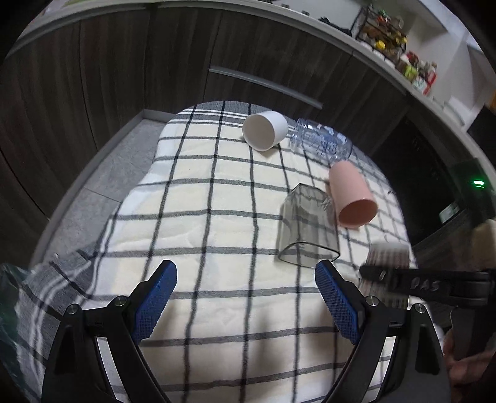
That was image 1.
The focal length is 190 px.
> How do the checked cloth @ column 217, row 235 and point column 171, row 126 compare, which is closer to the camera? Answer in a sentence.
The checked cloth @ column 217, row 235 is the nearer one.
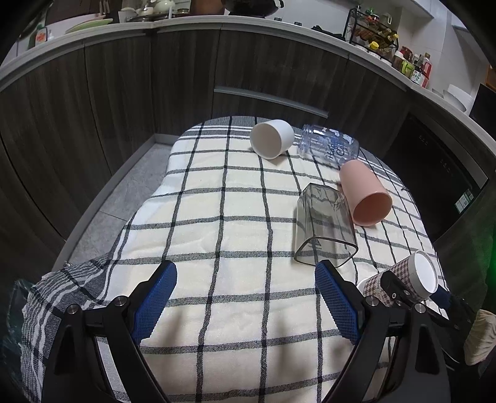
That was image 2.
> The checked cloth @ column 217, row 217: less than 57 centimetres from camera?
Yes
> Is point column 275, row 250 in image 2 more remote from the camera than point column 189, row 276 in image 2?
Yes
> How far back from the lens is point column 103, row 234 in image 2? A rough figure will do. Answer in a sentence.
That's 69 centimetres.
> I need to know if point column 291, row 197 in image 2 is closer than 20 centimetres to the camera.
No
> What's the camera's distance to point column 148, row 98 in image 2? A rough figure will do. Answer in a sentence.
It's about 84 centimetres away.
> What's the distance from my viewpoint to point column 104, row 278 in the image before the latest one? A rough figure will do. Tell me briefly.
15 centimetres from the camera.
